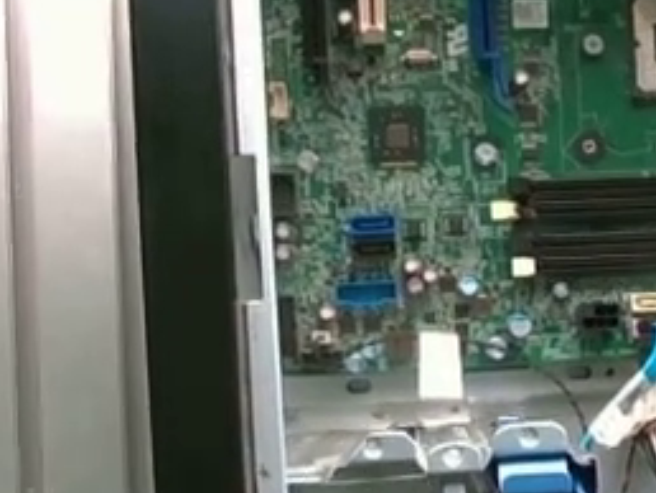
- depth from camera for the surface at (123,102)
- approx. 41.1 centimetres
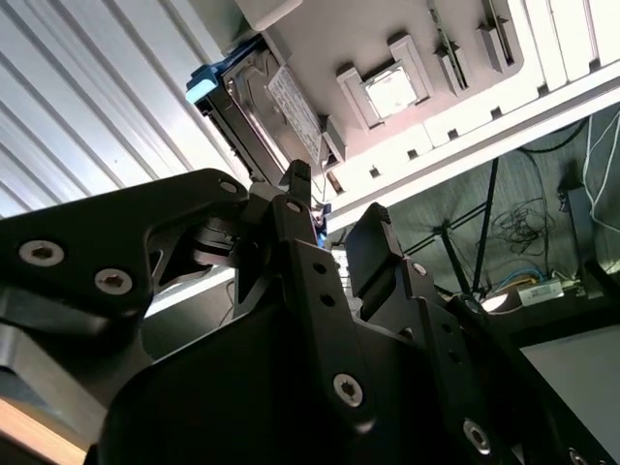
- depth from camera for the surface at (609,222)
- approx. 132.2 centimetres
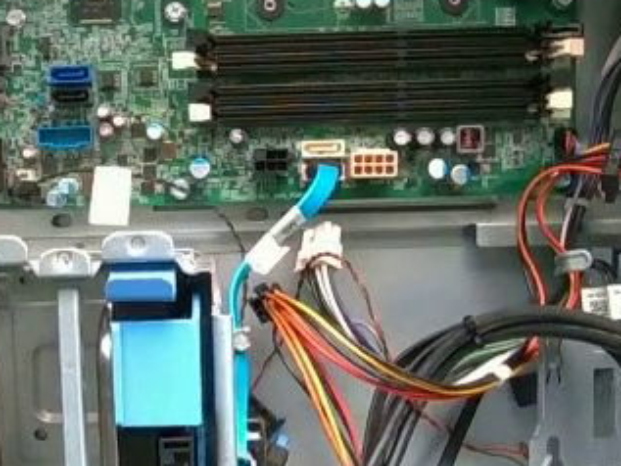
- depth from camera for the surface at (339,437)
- approx. 27.3 centimetres
